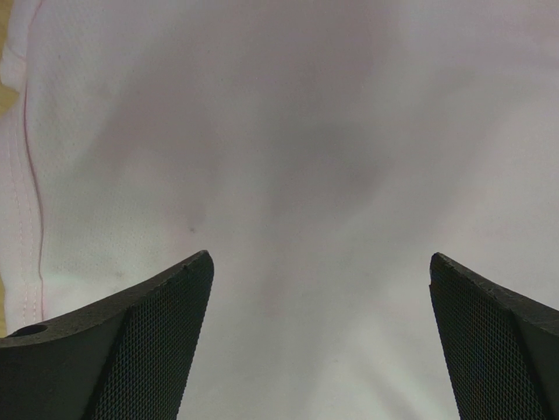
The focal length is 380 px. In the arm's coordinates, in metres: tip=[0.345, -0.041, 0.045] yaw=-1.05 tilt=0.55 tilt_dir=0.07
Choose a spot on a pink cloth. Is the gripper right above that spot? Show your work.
Pink cloth: at (325, 139)
Going straight down, the gripper lands at: (300, 224)
Gap right in the image ≈ 0.012 m
Gap up in the image ≈ 0.041 m
Image right, in the arm's axes = (cos(yaw), sin(yaw)) = (cos(-1.05), sin(-1.05)) = (0.498, -0.867)
Image up, in the arm's axes = (-sin(yaw), cos(yaw)) = (0.867, 0.498)
Move = gap right · image right + gap up · image up = 0.012 · (0.498, -0.867) + 0.041 · (0.867, 0.498) = (0.042, 0.010) m
New position = tip + move = (0.345, -0.041) + (0.042, 0.010) = (0.387, -0.031) m
Distance to move = √(0.042² + 0.010²) = 0.043 m
Lined up (within 0.02 m)? 0.043 ≥ 0.02, so no
